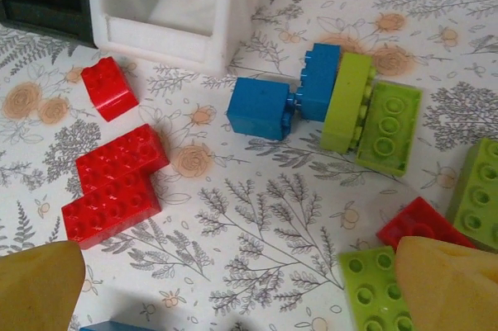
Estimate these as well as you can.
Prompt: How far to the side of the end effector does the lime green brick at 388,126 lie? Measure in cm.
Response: 10.5 centimetres right

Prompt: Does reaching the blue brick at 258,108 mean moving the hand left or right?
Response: Right

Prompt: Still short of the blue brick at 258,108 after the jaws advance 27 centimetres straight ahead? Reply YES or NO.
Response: NO

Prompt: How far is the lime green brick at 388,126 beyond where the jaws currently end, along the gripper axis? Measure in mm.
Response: Around 132 millimetres

